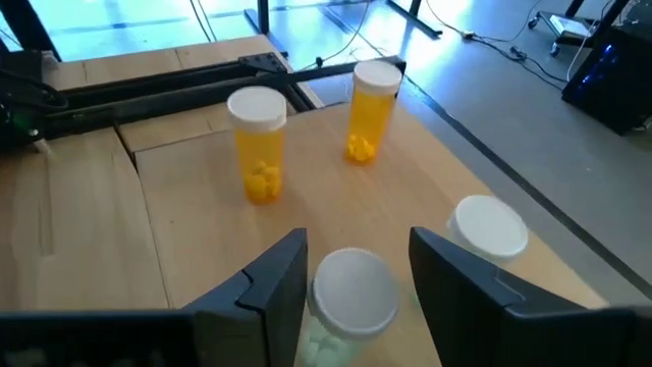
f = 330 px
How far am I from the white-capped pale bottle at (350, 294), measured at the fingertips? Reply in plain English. Roughly 0.9 inches.
